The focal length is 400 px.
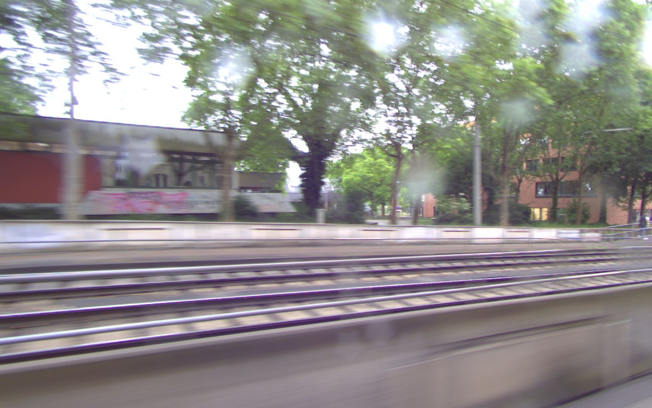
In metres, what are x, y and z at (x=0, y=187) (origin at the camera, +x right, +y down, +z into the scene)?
(-16.42, -0.80, 20.89)

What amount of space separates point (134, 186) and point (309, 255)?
1601cm

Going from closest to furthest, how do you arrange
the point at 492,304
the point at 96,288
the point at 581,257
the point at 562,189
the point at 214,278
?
the point at 492,304 → the point at 96,288 → the point at 214,278 → the point at 581,257 → the point at 562,189

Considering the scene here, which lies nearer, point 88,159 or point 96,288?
point 96,288

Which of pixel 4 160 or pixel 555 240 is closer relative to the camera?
pixel 555 240

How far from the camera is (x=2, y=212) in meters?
18.6

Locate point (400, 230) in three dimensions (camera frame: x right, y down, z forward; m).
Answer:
(3.05, 1.04, 16.14)

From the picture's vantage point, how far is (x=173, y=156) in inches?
1135

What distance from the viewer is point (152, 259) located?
10706 millimetres

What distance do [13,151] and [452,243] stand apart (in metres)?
25.2

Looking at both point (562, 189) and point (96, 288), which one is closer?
point (96, 288)

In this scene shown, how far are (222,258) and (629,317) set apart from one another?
31.2ft

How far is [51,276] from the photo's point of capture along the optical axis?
28.0 feet

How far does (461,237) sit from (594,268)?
565 cm

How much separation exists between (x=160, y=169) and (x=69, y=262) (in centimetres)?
2146

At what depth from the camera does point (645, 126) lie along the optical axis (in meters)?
26.7

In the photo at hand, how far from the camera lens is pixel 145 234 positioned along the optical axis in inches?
459

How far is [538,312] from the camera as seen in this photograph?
19.9 feet

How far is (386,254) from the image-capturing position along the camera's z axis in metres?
12.8

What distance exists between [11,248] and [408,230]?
12740mm

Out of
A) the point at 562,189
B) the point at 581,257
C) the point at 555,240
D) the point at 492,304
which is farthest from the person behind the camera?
the point at 562,189

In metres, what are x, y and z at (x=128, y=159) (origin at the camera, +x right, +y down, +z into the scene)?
(-11.38, -2.43, 23.66)

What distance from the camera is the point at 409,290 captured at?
8.32 meters
